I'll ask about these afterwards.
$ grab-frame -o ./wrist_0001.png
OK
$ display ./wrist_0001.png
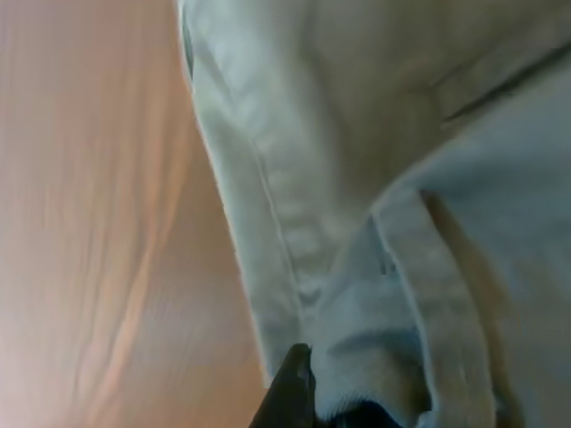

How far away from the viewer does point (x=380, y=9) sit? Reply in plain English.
It's roughly 5.6 inches from the lens.
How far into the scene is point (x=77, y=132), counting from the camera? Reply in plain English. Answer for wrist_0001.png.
11.4 inches from the camera.
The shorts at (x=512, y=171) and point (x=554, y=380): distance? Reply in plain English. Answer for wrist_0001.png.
My estimate is 2.4 inches.
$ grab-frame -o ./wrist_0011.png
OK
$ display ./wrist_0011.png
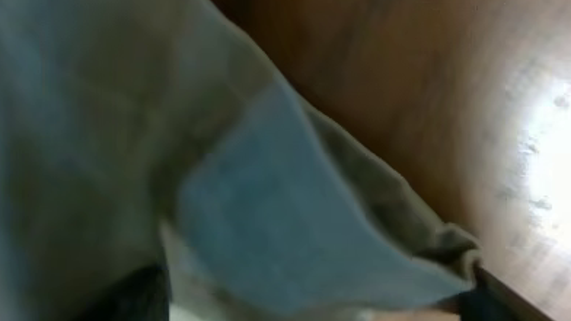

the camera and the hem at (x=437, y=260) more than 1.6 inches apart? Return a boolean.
True
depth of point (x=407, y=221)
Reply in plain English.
Roughly 3.5 inches from the viewpoint.
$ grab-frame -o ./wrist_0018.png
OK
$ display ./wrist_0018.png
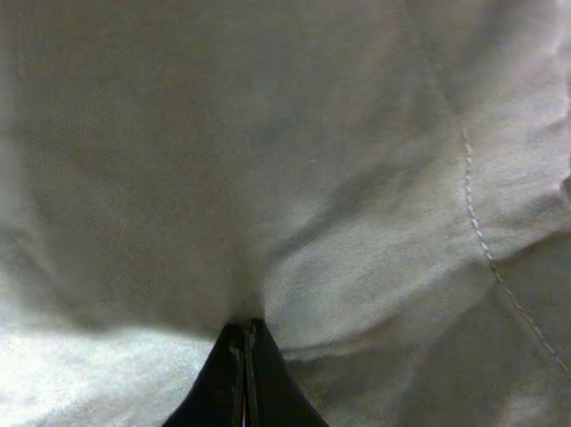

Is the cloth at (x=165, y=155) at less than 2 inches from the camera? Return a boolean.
False
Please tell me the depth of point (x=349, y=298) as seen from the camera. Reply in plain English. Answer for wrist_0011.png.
Point (x=349, y=298) sits about 3.8 inches away.
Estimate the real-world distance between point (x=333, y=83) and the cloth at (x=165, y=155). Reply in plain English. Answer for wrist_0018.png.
Somewhere around 1.6 inches.
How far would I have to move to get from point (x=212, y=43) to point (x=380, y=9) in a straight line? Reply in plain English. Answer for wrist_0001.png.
It comes to 3.0 inches.
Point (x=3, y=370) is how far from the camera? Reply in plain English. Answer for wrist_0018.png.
I'd say 3.4 inches.
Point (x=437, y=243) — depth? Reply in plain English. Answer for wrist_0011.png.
3.5 inches, roughly.
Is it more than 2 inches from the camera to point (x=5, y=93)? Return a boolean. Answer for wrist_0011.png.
True
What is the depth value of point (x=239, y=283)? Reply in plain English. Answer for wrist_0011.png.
Maybe 3.9 inches.
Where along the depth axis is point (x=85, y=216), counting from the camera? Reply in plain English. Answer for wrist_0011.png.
It's about 3.8 inches away.
